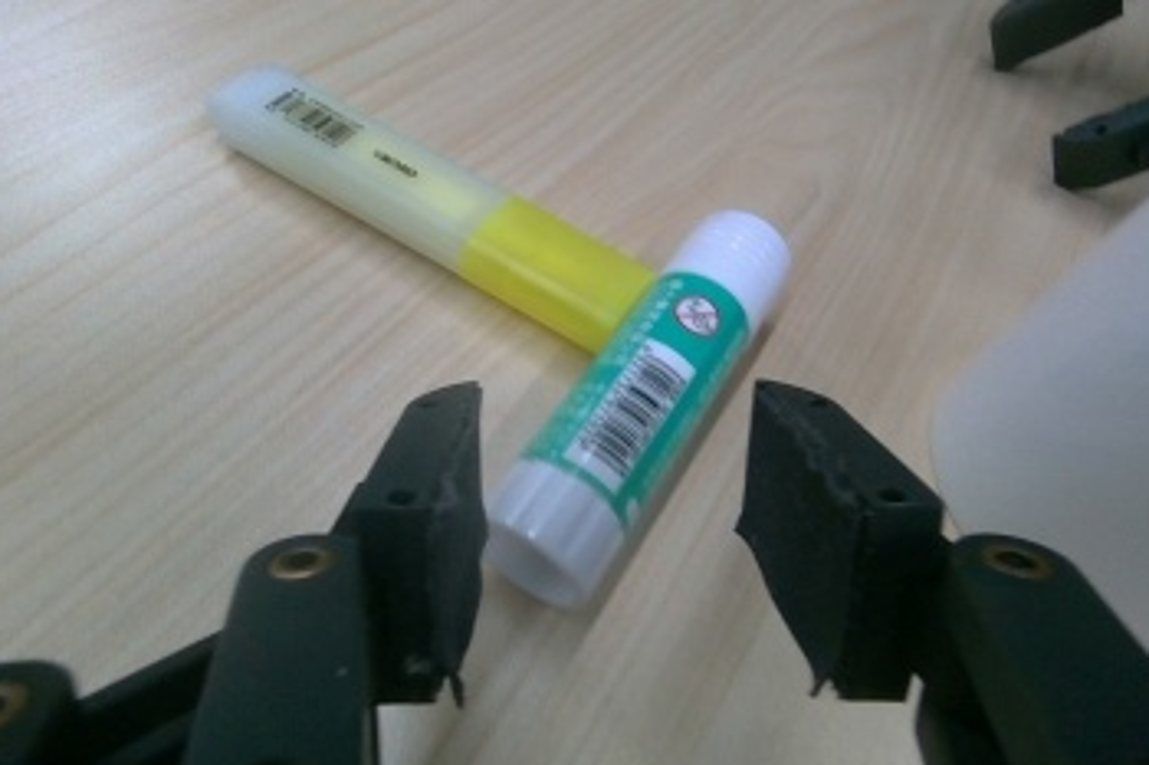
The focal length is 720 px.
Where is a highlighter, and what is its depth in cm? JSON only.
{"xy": [418, 201], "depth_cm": 16.6}
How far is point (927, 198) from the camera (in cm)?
22.0
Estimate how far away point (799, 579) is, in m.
0.086
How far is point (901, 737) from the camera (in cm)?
13.4
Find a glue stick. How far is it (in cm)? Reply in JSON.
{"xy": [638, 405], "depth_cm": 13.3}
